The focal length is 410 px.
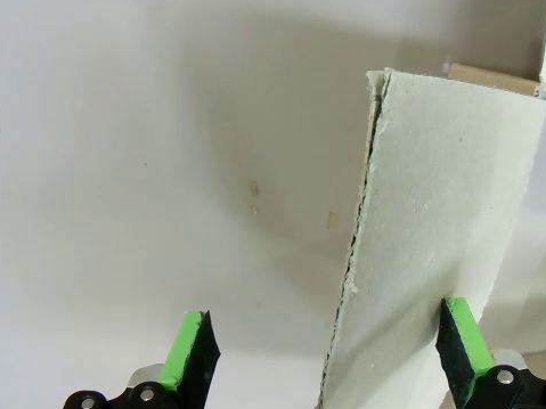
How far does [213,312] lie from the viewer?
308mm

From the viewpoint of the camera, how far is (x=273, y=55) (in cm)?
23.8

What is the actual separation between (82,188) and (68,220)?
2.9cm

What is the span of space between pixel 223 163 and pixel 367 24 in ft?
0.41

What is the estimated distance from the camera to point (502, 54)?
0.24 m

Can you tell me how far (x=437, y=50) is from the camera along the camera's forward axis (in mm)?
237

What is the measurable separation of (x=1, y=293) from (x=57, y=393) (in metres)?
0.12

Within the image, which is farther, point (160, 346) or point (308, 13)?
point (160, 346)

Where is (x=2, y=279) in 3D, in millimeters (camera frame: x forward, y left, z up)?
(299, 232, -66)

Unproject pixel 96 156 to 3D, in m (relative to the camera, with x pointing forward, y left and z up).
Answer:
(0.261, 0.119, 0.031)

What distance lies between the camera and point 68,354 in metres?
0.33

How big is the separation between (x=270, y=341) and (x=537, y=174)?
0.24 meters

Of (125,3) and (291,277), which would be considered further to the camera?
(291,277)

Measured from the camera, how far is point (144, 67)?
0.24 metres

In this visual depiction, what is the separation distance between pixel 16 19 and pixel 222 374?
31.8 cm

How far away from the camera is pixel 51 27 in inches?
8.94

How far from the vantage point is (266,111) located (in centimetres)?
25.1

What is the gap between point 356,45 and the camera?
0.24 meters

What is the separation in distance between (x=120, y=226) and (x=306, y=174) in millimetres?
135

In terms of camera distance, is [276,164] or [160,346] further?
[160,346]

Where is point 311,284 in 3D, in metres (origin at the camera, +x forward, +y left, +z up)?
(0.299, -0.028, -0.059)
